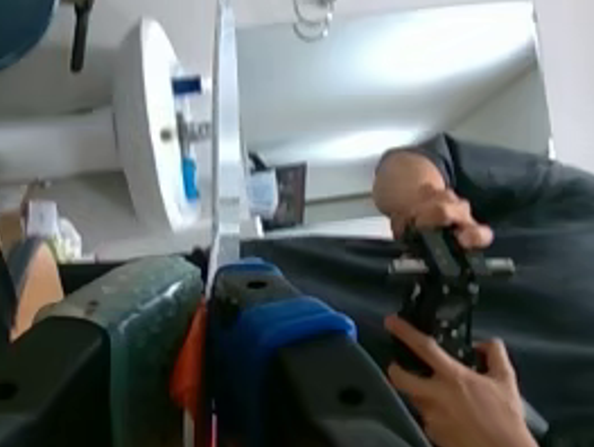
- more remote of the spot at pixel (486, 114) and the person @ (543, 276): the spot at pixel (486, 114)
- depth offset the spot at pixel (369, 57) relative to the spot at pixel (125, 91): 1.8ft
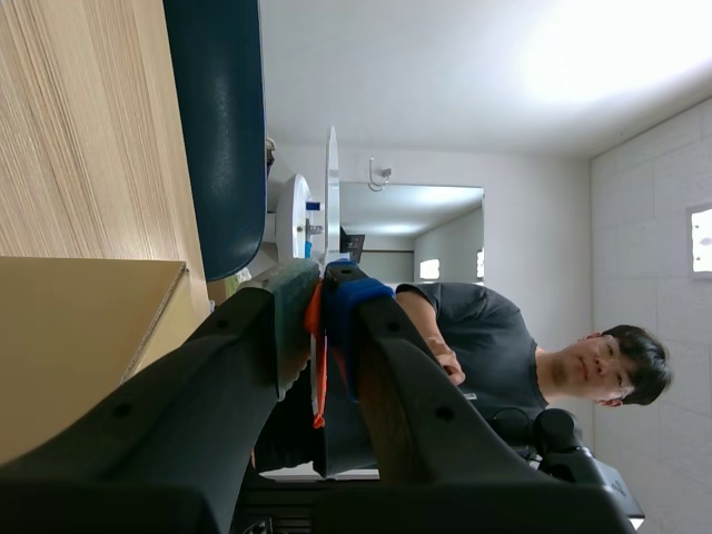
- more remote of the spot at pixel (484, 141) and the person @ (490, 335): the spot at pixel (484, 141)
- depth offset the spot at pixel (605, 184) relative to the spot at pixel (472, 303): 4.5ft
